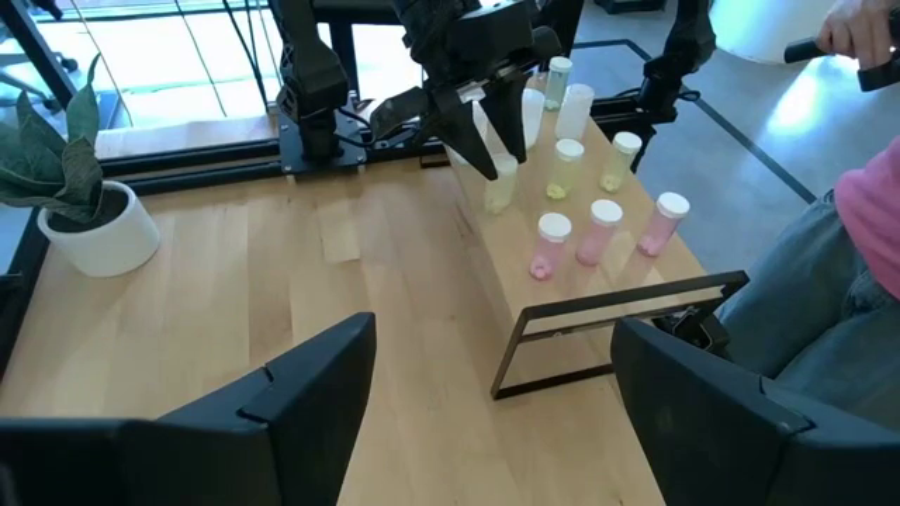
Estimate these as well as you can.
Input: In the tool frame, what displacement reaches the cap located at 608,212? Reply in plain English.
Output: Move the gripper 12.1 cm right, 4.2 cm down and 28.3 cm forward.
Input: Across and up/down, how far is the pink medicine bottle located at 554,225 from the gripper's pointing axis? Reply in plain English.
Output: Shift 7.1 cm right and 4.7 cm down.
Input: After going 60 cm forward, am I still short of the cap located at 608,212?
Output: No.
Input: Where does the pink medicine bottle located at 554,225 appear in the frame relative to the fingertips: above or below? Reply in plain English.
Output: In the frame, the pink medicine bottle located at 554,225 is above the fingertips.
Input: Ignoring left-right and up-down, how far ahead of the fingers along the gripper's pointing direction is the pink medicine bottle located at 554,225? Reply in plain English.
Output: Something like 26.3 cm.
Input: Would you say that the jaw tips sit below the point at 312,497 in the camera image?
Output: No.
